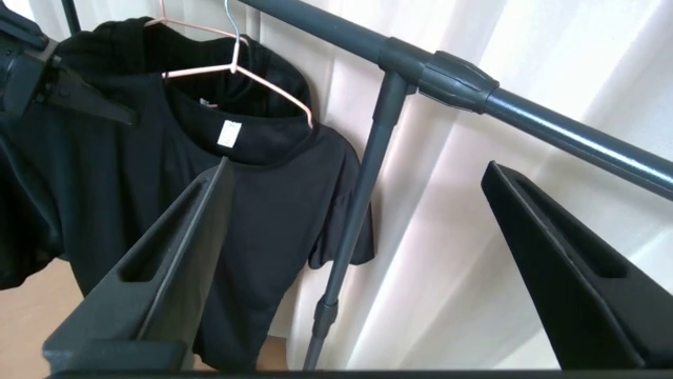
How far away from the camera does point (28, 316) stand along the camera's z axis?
3.680ft

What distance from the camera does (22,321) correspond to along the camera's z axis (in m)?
1.106

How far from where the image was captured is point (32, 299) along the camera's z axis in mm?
1164
